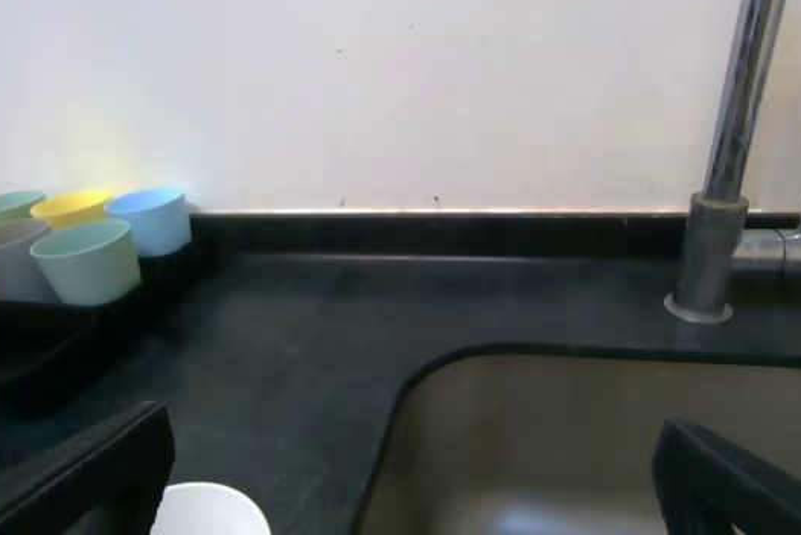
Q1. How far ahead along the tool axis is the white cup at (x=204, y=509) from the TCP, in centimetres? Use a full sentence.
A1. The forward offset of the white cup at (x=204, y=509) from the gripper's fingertips along the tool axis is 4.6 cm.

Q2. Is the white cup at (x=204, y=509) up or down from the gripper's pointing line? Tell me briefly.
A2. You'd move down.

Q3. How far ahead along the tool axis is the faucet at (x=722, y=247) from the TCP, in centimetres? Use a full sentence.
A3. The forward offset of the faucet at (x=722, y=247) from the gripper's fingertips along the tool axis is 25.2 cm.

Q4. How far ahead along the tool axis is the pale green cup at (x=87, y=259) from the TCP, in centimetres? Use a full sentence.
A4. The forward offset of the pale green cup at (x=87, y=259) from the gripper's fingertips along the tool axis is 27.2 cm.

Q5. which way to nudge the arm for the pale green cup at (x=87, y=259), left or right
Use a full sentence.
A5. With respect to the fingers, the pale green cup at (x=87, y=259) is located on the left.

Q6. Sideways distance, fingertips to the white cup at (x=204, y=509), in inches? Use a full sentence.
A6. In the left-right direction, the white cup at (x=204, y=509) is displaced from the claw by 3.2 in left.

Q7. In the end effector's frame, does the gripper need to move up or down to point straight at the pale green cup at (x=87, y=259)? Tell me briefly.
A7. Shift down.

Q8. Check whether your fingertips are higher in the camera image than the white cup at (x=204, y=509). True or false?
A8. True.

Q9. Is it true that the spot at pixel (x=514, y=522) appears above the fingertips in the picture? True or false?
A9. False.

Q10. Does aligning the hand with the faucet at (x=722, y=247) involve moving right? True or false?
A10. true

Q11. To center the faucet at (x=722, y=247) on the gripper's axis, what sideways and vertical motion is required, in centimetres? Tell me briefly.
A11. Shift 21.5 cm right and 8.4 cm down.

